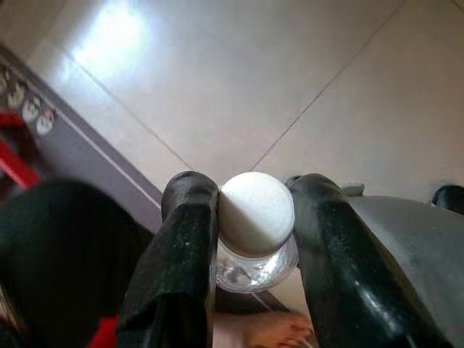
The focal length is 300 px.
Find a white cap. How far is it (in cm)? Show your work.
Pixel: (257, 214)
Edge pixels: (256, 172), (256, 257)
Size in pixels = 257 - 172 = 85 px
Physical size ~ 2.7 cm
Depth = focal length * physical size / size in pixels = 300 * 2.7 / 85 = 9.5 cm
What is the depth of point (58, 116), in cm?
72.3
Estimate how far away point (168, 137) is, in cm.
65.8
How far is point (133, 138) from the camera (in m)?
0.678
